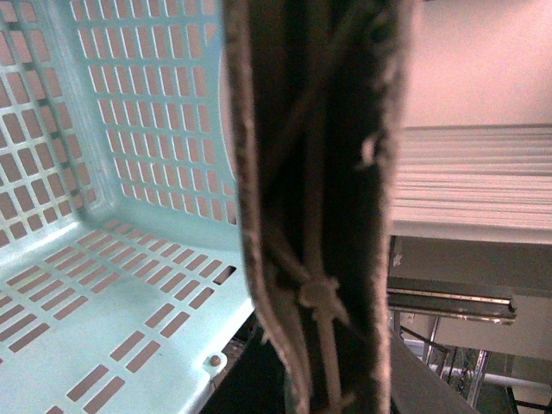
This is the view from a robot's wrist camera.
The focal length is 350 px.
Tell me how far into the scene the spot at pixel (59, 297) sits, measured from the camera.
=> approximately 27 centimetres
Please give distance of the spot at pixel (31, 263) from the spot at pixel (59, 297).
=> approximately 6 centimetres
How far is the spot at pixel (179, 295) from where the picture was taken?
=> approximately 27 centimetres
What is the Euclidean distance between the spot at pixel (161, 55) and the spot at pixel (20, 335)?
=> approximately 23 centimetres
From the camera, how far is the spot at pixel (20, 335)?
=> approximately 24 centimetres
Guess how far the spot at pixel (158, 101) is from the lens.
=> approximately 28 centimetres
